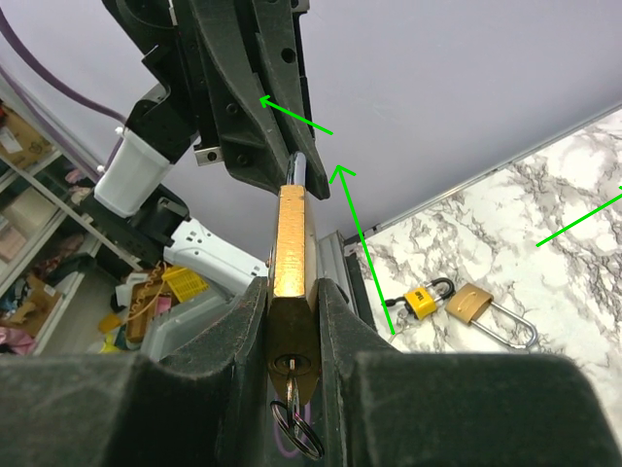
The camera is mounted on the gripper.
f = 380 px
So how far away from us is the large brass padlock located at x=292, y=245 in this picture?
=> Approximately 11.3 cm
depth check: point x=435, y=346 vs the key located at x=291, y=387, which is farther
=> Point x=435, y=346
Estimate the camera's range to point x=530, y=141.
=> Approximately 76.3 cm
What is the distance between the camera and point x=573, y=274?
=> Approximately 51.8 cm
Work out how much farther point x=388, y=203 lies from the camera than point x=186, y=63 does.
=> Approximately 61.3 cm
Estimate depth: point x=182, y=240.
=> Approximately 53.5 cm
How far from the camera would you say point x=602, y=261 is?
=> Approximately 50.8 cm
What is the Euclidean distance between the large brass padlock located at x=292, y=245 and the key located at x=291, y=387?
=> Approximately 4.2 cm
